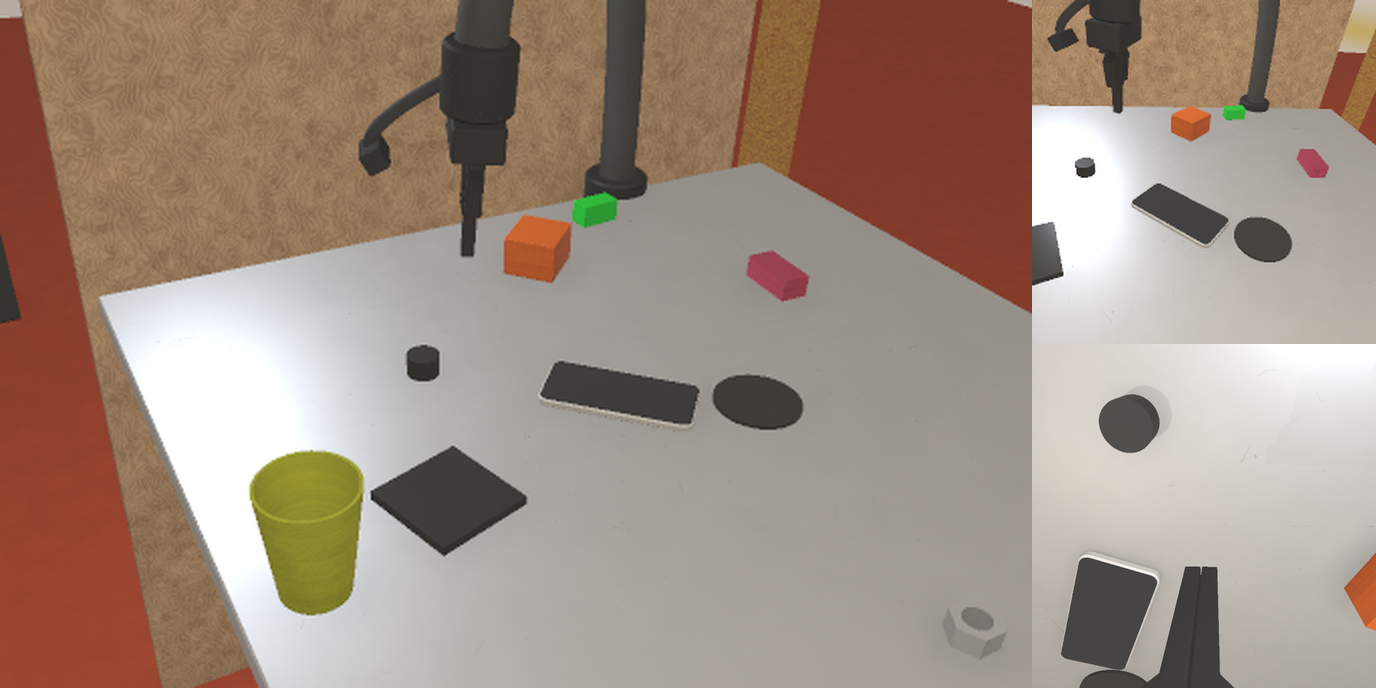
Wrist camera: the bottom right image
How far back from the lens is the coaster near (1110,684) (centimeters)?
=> It's roughly 35.6 cm from the lens.
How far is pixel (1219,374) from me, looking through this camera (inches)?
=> The camera is 7.3 in from pixel (1219,374).
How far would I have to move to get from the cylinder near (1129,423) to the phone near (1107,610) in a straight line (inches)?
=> I'd say 7.6 in.
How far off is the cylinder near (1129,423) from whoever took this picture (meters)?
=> Its depth is about 0.181 m.
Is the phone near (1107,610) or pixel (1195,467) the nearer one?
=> Pixel (1195,467) is nearer the lens.
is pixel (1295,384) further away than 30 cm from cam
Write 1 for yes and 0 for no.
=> 0
